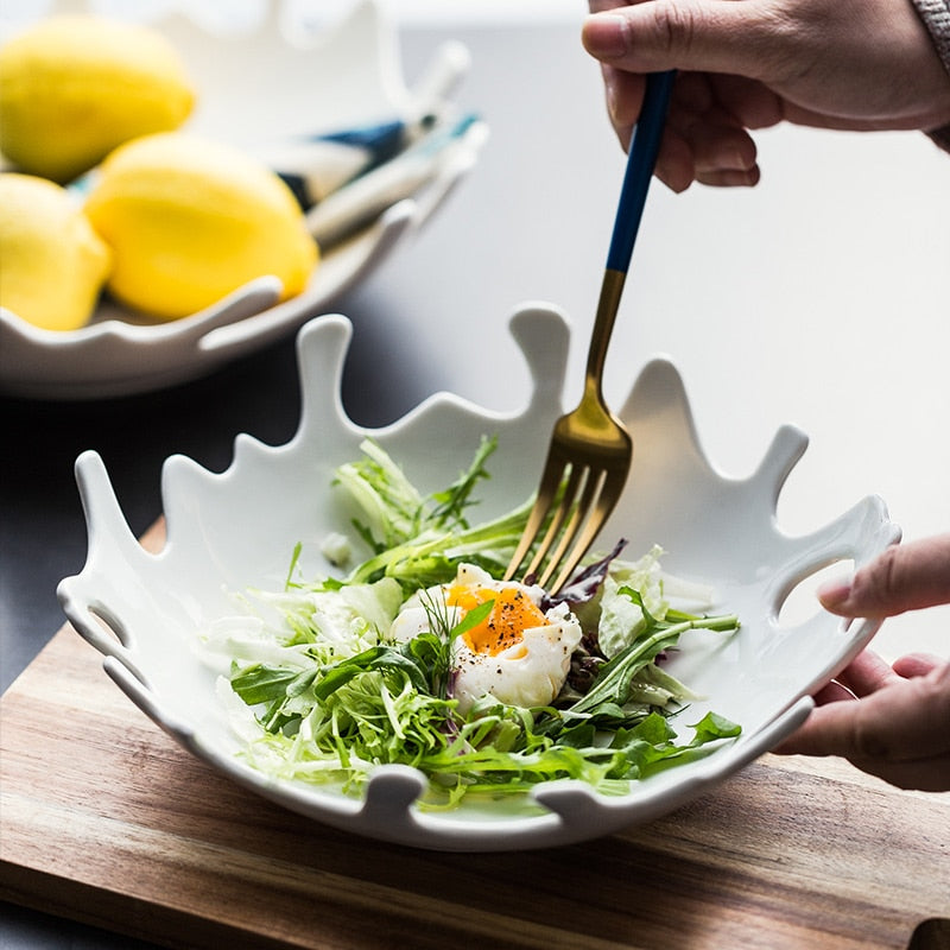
Q: Please tell me the depth of the poached egg as seen from the camera. In inches, please.
A: 23.9in
Q: whats closer to the camera the point at x=793, y=215 or the blue fork handle
A: The blue fork handle
Q: In this image, which is closer: the point at x=289, y=164 or the gold fork?
A: The gold fork
Q: Checking: how far is the point at x=609, y=704 from my camera right now in inches?
A: 23.1in
Q: What's the straight distance from the blue fork handle at x=640, y=170 over to the poached egg at x=499, y=638 in inches?
A: 7.0in
Q: Taking 20in as the threshold, is the yellow lemon at x=195, y=225 beyond it from the camera? True or false?
A: True
Q: distance camera the point at x=24, y=416
In inches, please.
A: 30.3in
Q: How far is the gold fork at x=594, y=422 away from the yellow lemon at x=195, y=225 in inches?
A: 7.3in
